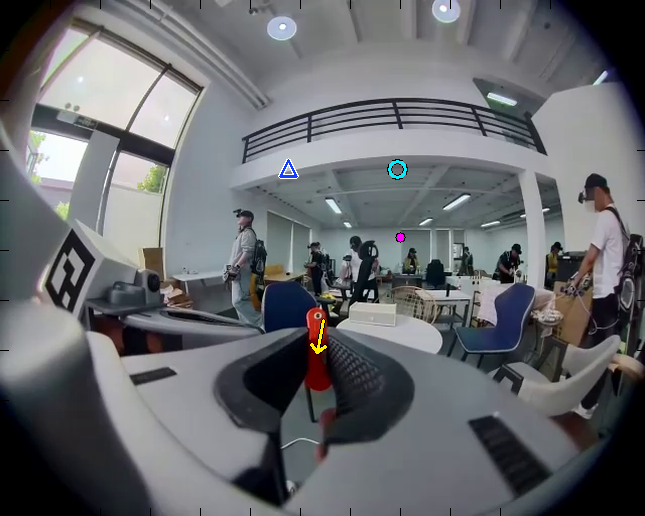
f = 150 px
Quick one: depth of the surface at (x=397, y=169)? 2.47 m
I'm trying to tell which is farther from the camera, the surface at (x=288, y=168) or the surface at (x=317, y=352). the surface at (x=288, y=168)
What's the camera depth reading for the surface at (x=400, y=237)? 5.35 m
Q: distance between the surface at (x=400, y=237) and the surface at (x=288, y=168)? 4.76 m
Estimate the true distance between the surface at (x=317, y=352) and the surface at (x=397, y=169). 3.24 m
